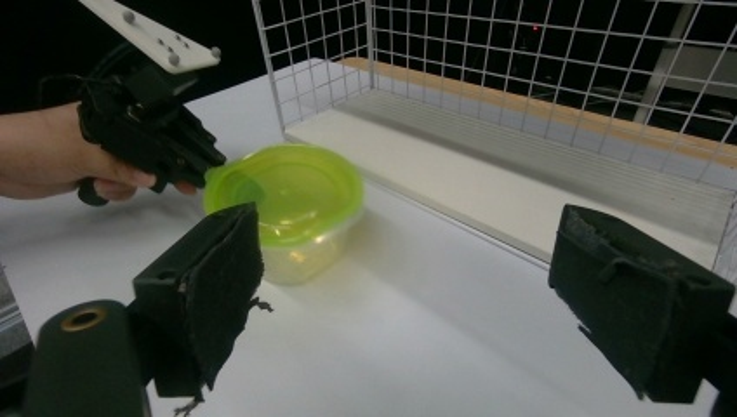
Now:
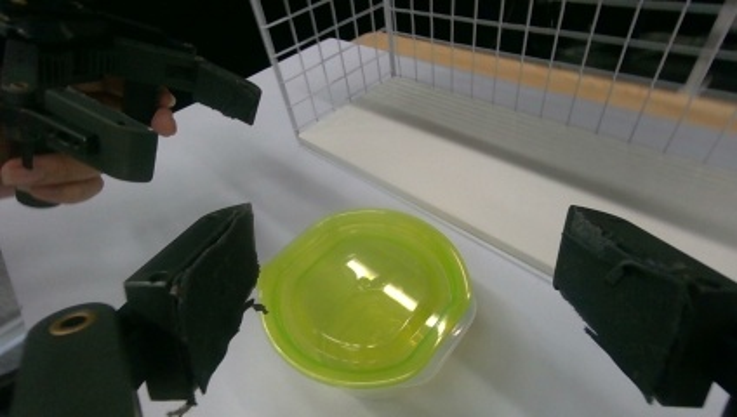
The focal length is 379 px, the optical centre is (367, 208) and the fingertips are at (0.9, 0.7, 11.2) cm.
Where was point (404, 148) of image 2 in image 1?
[380, 144]
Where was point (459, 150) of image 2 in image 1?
[430, 147]
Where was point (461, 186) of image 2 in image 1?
[432, 174]
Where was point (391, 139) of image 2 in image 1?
[370, 136]
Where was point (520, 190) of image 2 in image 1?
[485, 179]
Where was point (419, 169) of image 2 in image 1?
[394, 160]
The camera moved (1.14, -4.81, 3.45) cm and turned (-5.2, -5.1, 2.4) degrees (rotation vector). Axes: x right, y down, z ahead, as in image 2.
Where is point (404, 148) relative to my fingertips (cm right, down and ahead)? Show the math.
Match in image 1: (380, 144)
Lens distortion: small
Corrected for the turn = (380, 144) rotated by (5.2, 5.1, -2.4) degrees = (411, 106)
Disparity in y = 106 - 148 = -42 px
Pixels from centre = 106 - 208 = -102 px
Depth = (focal length * move down - pixels from centre * move ahead) / disparity = (379 * (-4.81) - (-102) * 3.45) / (-42) = (-1822.99 - (-351.9)) / (-42) = -1471.09 / (-42) = 35.0 cm
Right of the camera = (x - centre x) * depth / focal length = (404 - 367) * 35.0 / 379 = 3.4 cm
Down from the camera = (y - centre y) * depth / focal length = (148 - 208) * 35.0 / 379 = -5.5 cm
Offset = (right, down, depth) - fingertips = (3.4, -5.5, 35.0) - (0.9, 0.7, 11.2) = (2.5, -6.2, 23.8) cm
Between the fingers? no
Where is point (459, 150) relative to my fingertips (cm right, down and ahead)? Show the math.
Match in image 1: (430, 147)
Lens distortion: small
Corrected for the turn = (430, 147) rotated by (5.2, 5.1, -2.4) degrees = (463, 106)
Disparity in y = 106 - 150 = -44 px
Pixels from centre = 106 - 208 = -102 px
Depth = (focal length * move down - pixels from centre * move ahead) / disparity = (379 * (-4.81) - (-102) * 3.45) / (-44) = (-1822.99 - (-351.9)) / (-44) = -1471.09 / (-44) = 33.4 cm
Right of the camera = (x - centre x) * depth / focal length = (459 - 367) * 33.4 / 379 = 8.1 cm
Down from the camera = (y - centre y) * depth / focal length = (150 - 208) * 33.4 / 379 = -5.1 cm
Offset = (right, down, depth) - fingertips = (8.1, -5.1, 33.4) - (0.9, 0.7, 11.2) = (7.2, -5.8, 22.2) cm
Between the fingers? no
